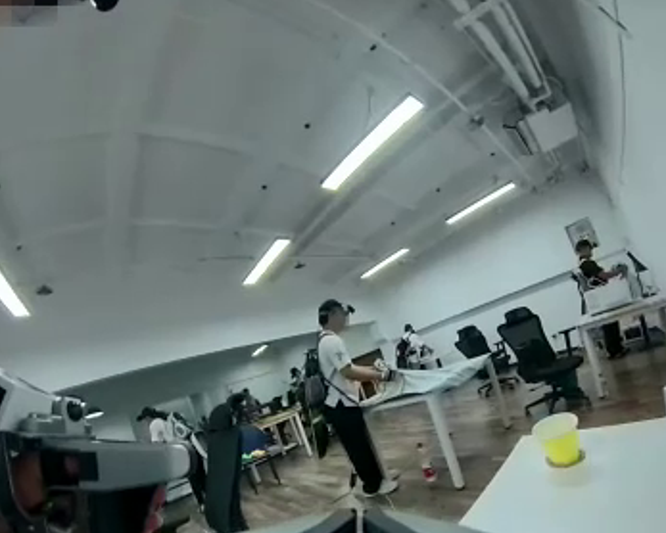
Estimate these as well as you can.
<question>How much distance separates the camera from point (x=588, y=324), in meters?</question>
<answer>2.04 m</answer>
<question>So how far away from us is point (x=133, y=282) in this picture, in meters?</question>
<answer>4.28 m</answer>
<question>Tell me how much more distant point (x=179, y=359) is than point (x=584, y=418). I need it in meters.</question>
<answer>2.54 m</answer>
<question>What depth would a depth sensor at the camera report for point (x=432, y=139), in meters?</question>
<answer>3.68 m</answer>
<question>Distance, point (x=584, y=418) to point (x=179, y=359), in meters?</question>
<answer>5.20 m</answer>
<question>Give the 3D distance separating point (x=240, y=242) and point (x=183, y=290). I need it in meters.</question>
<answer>1.29 m</answer>
